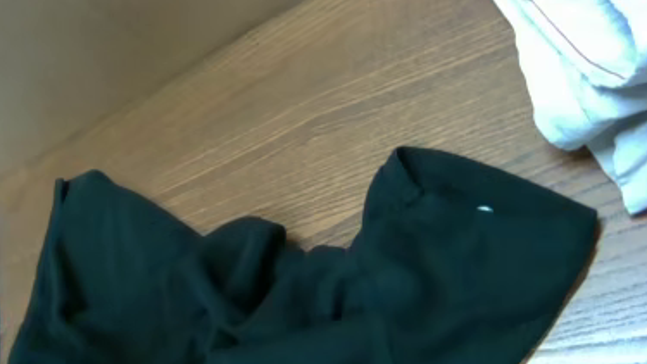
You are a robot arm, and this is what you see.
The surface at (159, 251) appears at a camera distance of 19.4 in.
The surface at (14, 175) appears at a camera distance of 29.3 in.
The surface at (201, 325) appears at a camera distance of 15.4 in.
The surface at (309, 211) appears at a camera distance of 17.2 in.
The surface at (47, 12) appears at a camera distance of 21.1 in.
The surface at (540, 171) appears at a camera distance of 14.1 in.
